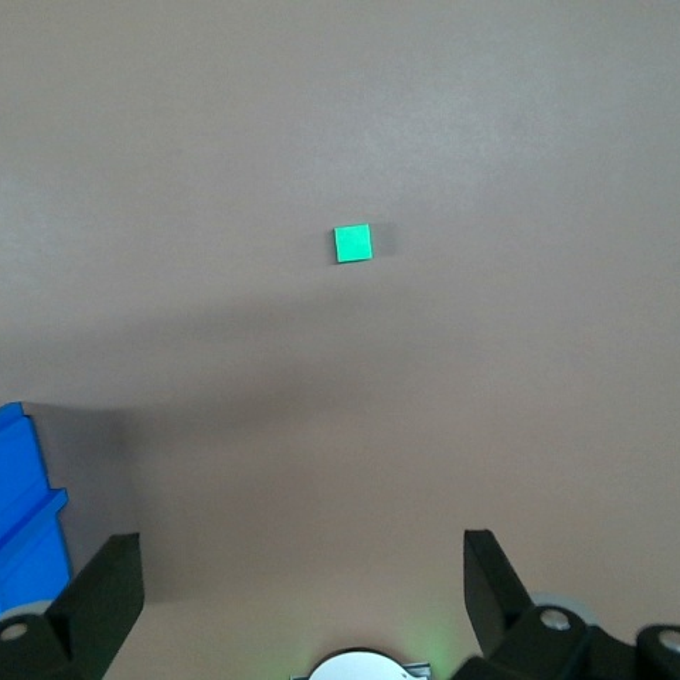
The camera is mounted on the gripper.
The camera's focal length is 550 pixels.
measured depth of the green cube at pixel 353,240: 57cm
width of the green cube at pixel 353,240 in scene: 4cm
